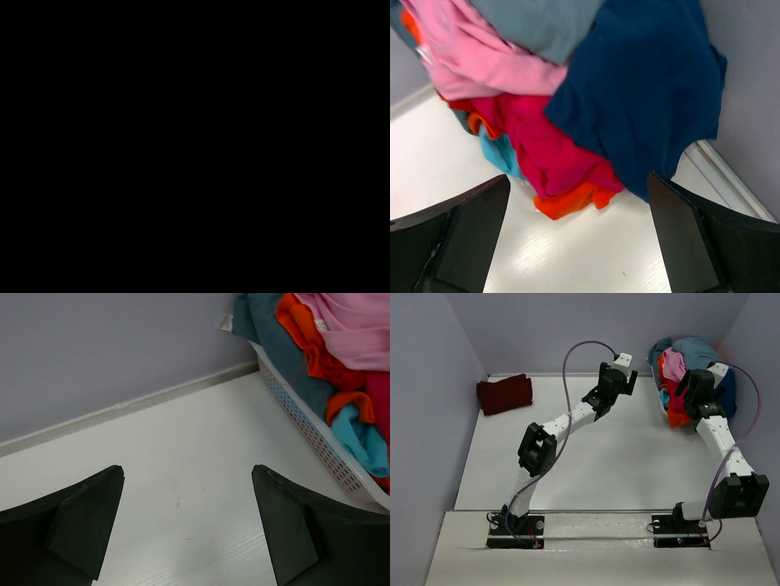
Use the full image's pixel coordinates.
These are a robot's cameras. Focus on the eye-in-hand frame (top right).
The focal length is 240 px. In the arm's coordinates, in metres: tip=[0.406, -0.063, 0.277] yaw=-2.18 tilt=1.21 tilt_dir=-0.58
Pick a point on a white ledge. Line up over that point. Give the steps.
White ledge: at (722, 177)
Going straight down, the gripper lands at: (596, 211)
Gap right in the image ≈ 0.214 m
Gap up in the image ≈ 0.053 m
Image right, in the arm's axes = (cos(yaw), sin(yaw)) = (cos(-2.18), sin(-2.18)) = (-0.572, -0.820)
Image up, in the arm's axes = (-sin(yaw), cos(yaw)) = (0.820, -0.572)
Move = gap right · image right + gap up · image up = 0.214 · (-0.572, -0.820) + 0.053 · (0.820, -0.572) = (-0.079, -0.206) m
Goal = tip + move = (0.406, -0.063) + (-0.079, -0.206) = (0.327, -0.269) m
Length of the move = √((-0.079)² + (-0.206)²) = 0.221 m
Lined up to begin with (within 0.02 m)? 0.221 ≥ 0.02, so no
